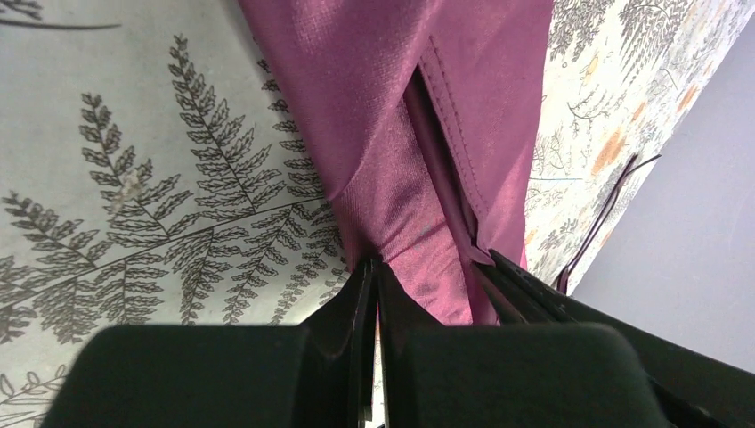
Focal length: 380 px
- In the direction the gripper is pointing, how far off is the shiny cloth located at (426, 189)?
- 22 mm
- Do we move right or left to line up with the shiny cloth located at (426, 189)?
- right
